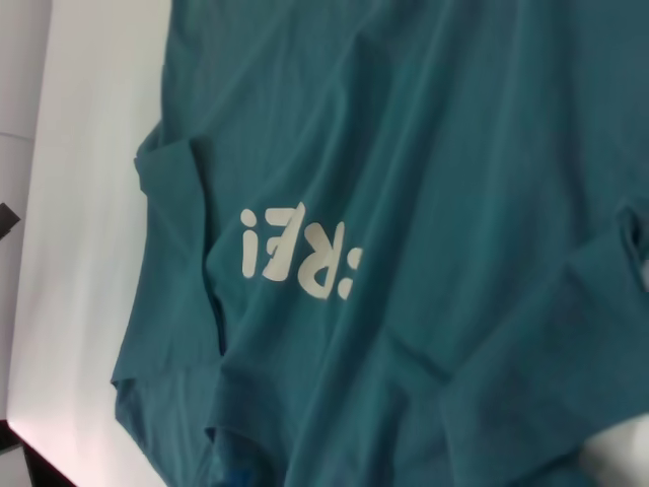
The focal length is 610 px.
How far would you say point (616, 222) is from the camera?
25.3 centimetres

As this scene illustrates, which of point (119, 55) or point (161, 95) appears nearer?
point (161, 95)

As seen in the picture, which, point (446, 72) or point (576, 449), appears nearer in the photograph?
point (576, 449)

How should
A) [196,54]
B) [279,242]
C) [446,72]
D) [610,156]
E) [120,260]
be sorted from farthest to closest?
[120,260] > [196,54] > [279,242] > [446,72] > [610,156]

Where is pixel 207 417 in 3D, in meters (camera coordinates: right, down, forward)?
(-0.081, 0.112, 0.405)

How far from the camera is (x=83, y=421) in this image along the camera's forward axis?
0.670 meters

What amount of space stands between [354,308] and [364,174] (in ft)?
0.265

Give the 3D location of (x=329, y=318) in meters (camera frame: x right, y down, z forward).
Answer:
(-0.001, 0.043, 0.368)

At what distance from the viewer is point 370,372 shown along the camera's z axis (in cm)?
33.2

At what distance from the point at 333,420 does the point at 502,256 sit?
135 millimetres

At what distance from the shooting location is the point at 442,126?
1.046 ft

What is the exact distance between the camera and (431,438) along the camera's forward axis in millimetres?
303

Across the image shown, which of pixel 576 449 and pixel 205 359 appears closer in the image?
pixel 576 449

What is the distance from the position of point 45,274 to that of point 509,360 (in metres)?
0.687

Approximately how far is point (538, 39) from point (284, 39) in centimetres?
20.4

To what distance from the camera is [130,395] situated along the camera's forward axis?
1.821ft

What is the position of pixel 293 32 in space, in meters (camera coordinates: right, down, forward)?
(-0.025, -0.148, 0.428)

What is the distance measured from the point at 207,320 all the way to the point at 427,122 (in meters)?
0.236

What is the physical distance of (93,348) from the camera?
66.9 centimetres

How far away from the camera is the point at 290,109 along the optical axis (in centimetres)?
42.1

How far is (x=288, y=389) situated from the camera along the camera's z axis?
39.1cm

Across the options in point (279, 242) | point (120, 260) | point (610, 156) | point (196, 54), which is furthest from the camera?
point (120, 260)

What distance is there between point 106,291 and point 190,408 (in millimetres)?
236
